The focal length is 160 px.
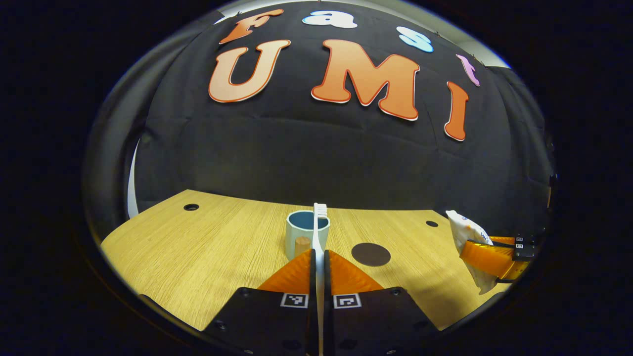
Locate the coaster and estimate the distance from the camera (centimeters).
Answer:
[370,254], 31.6 centimeters

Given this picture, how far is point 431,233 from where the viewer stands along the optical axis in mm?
409

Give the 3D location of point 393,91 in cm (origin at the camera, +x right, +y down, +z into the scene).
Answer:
(26.7, -35.3, 41.3)

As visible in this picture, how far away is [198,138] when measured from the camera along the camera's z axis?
0.444 metres

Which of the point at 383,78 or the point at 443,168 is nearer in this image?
the point at 383,78

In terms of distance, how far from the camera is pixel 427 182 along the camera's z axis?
560mm

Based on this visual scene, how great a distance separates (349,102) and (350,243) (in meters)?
0.466

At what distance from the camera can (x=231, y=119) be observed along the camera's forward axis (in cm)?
43.1

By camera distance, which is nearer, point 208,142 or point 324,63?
point 324,63

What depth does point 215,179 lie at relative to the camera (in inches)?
19.96

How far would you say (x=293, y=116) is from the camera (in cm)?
44.4

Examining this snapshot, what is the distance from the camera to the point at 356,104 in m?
0.436

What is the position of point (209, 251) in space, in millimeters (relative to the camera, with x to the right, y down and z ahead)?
(-225, 168, 246)

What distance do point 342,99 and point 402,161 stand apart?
0.329 m

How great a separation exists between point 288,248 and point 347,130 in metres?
0.412

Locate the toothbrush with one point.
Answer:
(316, 232)

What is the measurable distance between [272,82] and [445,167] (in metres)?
0.792

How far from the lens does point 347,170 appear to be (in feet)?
1.706

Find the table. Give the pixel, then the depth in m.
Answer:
(198, 257), 0.214 m
